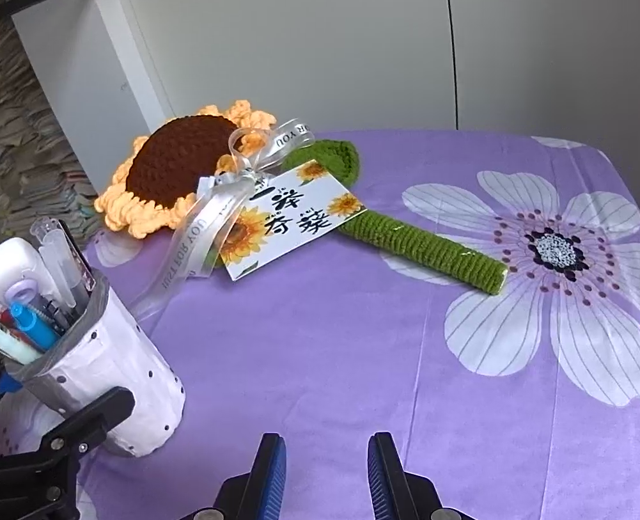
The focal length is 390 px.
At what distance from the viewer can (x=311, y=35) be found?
571 mm

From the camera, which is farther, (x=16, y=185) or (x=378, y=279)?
(x=16, y=185)

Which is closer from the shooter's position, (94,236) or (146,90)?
(94,236)

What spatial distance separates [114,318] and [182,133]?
0.807 feet

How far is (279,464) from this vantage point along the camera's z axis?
10.0 cm

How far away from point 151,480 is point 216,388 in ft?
0.231

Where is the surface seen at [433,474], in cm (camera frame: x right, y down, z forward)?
(5.5, 10.1, 16.4)

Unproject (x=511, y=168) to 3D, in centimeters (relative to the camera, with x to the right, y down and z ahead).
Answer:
(18.7, -9.9, 35.5)

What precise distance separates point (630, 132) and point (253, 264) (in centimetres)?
67.8

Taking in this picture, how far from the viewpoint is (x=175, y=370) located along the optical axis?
245mm

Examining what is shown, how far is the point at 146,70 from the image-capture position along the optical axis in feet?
2.103

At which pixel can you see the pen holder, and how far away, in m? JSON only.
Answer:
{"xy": [100, 378], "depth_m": 0.162}

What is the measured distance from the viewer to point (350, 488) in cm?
16.7

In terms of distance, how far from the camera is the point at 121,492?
183 millimetres

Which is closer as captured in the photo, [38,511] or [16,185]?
[38,511]

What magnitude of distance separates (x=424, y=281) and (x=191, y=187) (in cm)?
22.6

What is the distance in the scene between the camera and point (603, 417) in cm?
16.2

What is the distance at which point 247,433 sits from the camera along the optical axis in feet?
0.659
